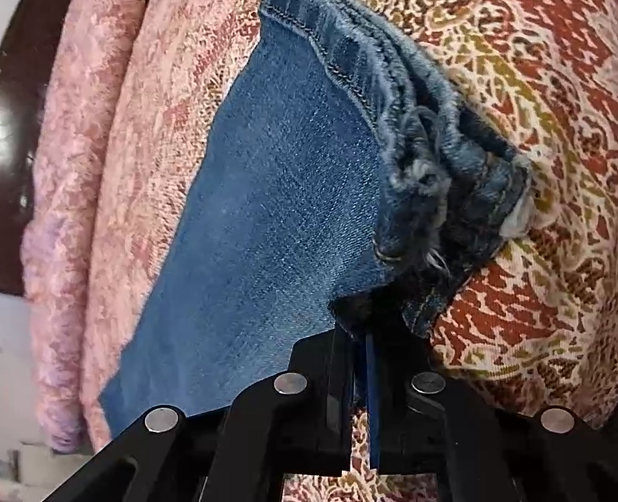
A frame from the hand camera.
> Can you tell if pixel 610,31 is more than 30 mm away from the camera? Return a boolean.
True
> depth of pixel 85,433
Around 1001 mm.
> For this image, determine the depth of pixel 54,130.
Around 1299 mm.
